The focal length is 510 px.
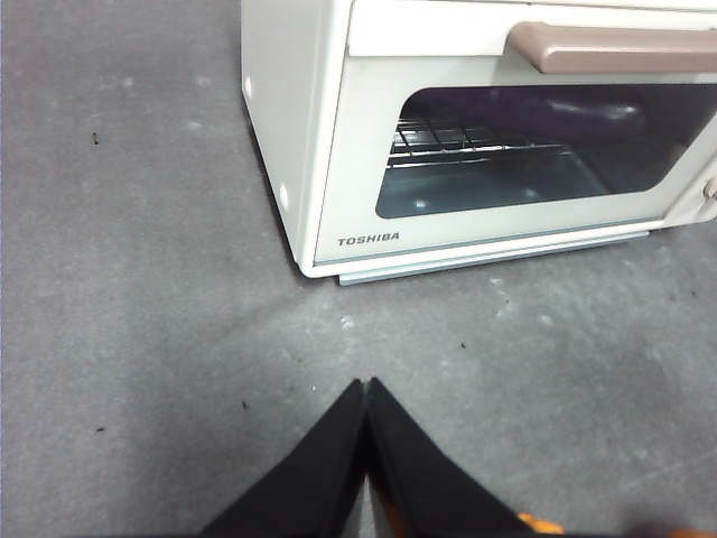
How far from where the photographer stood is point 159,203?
37.9 centimetres

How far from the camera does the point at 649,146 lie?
343 millimetres

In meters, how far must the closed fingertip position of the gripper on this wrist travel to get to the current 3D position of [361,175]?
0.169

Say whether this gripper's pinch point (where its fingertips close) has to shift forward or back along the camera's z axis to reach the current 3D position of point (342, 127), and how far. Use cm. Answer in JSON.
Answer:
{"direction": "forward", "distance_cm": 11.8}

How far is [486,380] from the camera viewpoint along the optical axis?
330 mm

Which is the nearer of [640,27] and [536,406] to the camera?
[640,27]

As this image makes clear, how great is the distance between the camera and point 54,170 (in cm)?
38.1

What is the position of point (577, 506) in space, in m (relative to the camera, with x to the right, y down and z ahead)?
(0.118, 0.133, 0.288)

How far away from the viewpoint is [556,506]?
286 mm

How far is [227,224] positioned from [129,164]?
99 mm

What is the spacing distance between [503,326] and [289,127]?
20.0 cm

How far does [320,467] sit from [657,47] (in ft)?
0.788

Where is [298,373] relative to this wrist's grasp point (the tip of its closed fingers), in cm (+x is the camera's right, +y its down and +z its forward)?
(-4.3, 3.4, 18.7)

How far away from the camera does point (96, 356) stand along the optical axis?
0.294 metres

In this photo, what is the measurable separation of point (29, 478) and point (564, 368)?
0.317 metres

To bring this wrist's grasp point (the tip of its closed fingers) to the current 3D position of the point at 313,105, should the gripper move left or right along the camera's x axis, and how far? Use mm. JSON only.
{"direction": "left", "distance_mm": 27}

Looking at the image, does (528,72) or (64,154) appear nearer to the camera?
(528,72)

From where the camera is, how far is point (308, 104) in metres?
0.245

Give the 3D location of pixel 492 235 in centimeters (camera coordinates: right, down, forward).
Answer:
(9.0, -2.4, 36.4)

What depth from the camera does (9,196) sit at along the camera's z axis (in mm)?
358

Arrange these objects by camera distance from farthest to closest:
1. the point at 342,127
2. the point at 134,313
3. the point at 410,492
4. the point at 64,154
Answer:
1. the point at 64,154
2. the point at 134,313
3. the point at 342,127
4. the point at 410,492

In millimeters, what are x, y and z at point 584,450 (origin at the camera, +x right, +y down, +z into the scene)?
(132, 110, 311)

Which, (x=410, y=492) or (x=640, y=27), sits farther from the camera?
(x=640, y=27)

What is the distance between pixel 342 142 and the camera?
24.9 cm

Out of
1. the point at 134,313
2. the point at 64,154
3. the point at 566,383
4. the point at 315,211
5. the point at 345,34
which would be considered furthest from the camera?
the point at 64,154

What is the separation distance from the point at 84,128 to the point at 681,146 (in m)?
0.453

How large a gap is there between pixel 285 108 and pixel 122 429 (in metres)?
0.196
